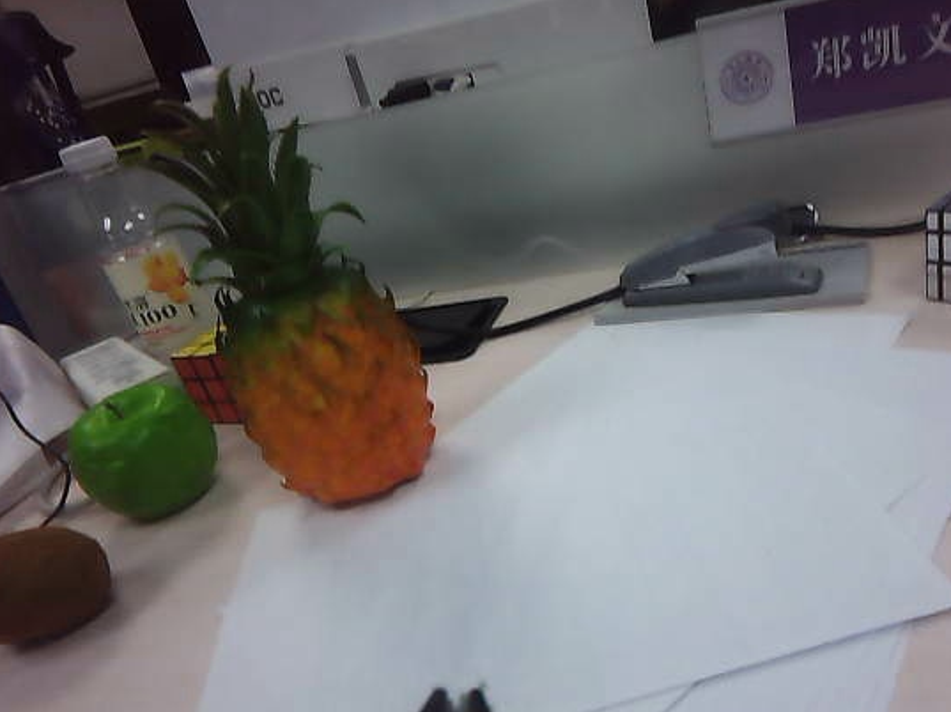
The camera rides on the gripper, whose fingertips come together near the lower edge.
How far are the pincers' tips from the glossy green apple at column 146, row 445? [m] Just the number.
Answer:
0.421
What is the Euclidean distance from the gripper fingertips to the brown kiwi at column 32, row 581? [m] Just the number.
Answer:
0.375
Given the gripper's current pointing direction, how far ahead of the fingertips is the orange pineapple at column 319, row 363? [m] Just the number.
Answer:
0.282
what's the side-to-side gap from the fingers to the orange pineapple at column 319, row 363
[m] Just the number. Use signs: + is right.
Answer:
-0.102
